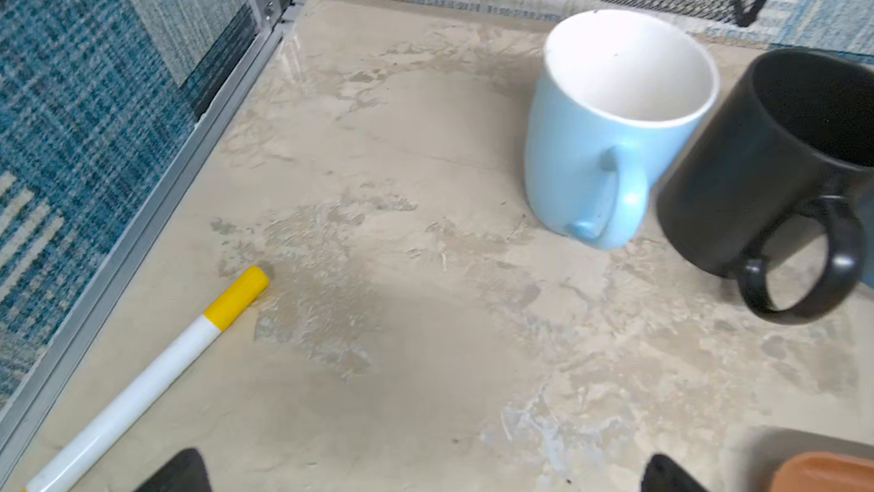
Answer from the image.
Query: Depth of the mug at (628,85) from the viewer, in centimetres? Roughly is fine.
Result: Close to 24 centimetres.
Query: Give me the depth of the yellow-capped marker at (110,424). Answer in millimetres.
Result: I'd say 202 millimetres.
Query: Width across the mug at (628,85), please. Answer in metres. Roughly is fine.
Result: Approximately 0.07 metres.
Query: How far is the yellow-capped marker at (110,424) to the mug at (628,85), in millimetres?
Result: The distance is about 320 millimetres.
